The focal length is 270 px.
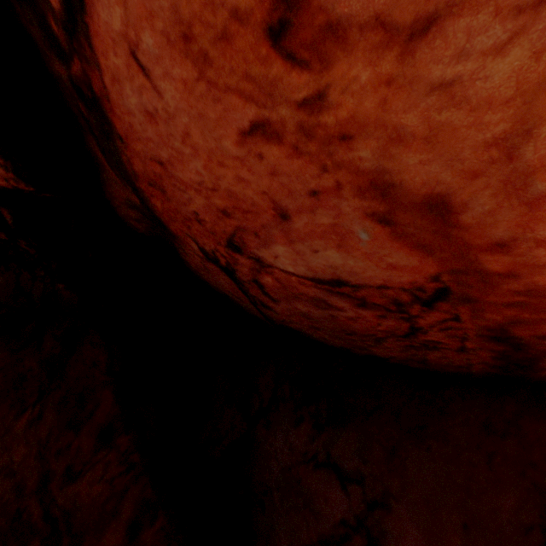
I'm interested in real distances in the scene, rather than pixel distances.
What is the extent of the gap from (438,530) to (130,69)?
6.35m

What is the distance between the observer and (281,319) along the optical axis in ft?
17.6

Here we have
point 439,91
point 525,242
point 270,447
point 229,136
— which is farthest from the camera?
point 270,447

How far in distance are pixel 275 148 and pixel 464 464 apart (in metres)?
4.34

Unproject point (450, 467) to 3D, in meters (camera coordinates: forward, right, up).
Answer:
(3.40, 2.20, -2.43)

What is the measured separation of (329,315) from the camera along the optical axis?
4.24m

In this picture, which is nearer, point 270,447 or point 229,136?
point 229,136

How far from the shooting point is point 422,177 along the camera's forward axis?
2166 mm

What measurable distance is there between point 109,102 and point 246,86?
2.61 meters

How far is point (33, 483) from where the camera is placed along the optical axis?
4.02 meters

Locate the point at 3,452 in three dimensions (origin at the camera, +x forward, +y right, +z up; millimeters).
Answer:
(4156, -4098, -2734)

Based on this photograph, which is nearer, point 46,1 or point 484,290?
point 484,290

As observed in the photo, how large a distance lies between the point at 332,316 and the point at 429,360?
1.54m

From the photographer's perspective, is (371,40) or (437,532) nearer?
(371,40)

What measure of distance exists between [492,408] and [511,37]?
4.05 meters

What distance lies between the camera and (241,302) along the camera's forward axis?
6.31m

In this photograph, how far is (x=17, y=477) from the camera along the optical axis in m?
4.04

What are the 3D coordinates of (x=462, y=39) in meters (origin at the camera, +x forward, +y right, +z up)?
(1.57, 1.09, 1.35)

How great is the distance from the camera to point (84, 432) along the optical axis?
4.32 metres

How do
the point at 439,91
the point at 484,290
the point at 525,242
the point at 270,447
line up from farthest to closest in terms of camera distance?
the point at 270,447 > the point at 484,290 > the point at 525,242 > the point at 439,91

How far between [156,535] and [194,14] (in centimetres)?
657

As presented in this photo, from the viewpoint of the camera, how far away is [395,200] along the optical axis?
95.0 inches

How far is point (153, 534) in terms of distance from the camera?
4.15m
